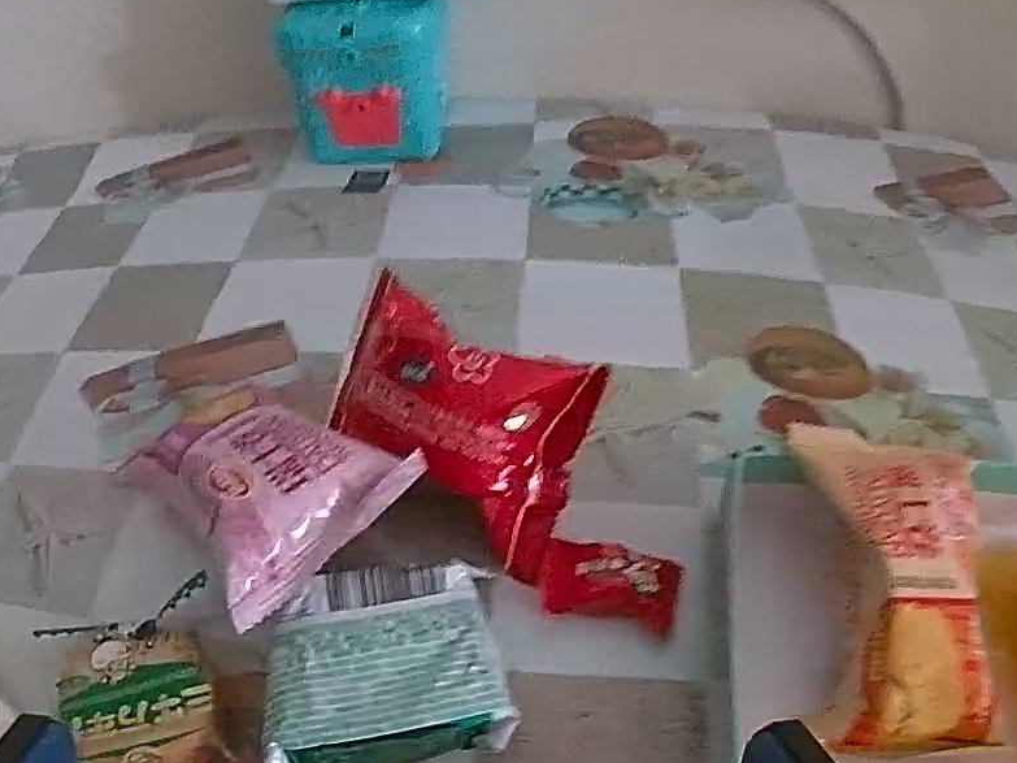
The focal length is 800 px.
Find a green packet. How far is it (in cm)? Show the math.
Position in the image: (385, 671)
Opposite edges: (267, 705), (492, 637)
Size in pixels = sqrt((492 - 267)^2 + (705 - 637)^2) = 235 px
Physical size: about 6.3 cm
Depth = focal length * physical size / size in pixels = 800 * 6.3 / 235 = 21.4 cm
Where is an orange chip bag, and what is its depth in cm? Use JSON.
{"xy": [918, 688], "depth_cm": 17.1}
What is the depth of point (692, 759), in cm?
20.6
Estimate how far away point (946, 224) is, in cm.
32.7
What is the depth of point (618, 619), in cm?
23.4
